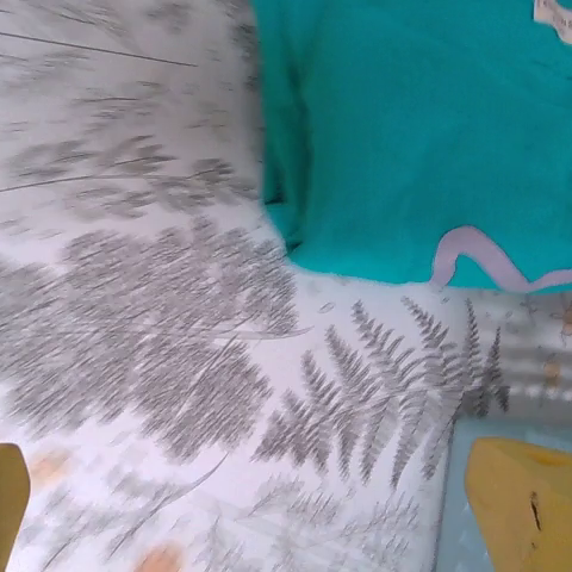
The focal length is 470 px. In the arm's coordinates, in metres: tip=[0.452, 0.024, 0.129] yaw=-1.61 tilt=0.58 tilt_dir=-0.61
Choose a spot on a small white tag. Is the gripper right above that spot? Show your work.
Small white tag: pixel (565, 20)
Spot straight below the gripper: (156, 379)
Gap right in the image ≈ 0.191 m
Gap up in the image ≈ 0.167 m
Image right, in the arm's axes = (cos(yaw), sin(yaw)) = (cos(-1.61), sin(-1.61)) = (-0.039, -0.999)
Image up, in the arm's axes = (-sin(yaw), cos(yaw)) = (0.999, -0.039)
Move = gap right × image right + gap up × image up = 0.191 × (-0.039, -0.999) + 0.167 × (0.999, -0.039) = (0.159, -0.197) m
Target = tip + move = (0.452, 0.024) + (0.159, -0.197) = (0.611, -0.173) m
Length of the move = √(0.159² + (-0.197)²) = 0.253 m
Lined up (within 0.02 m)? 0.253 ≥ 0.02, so no
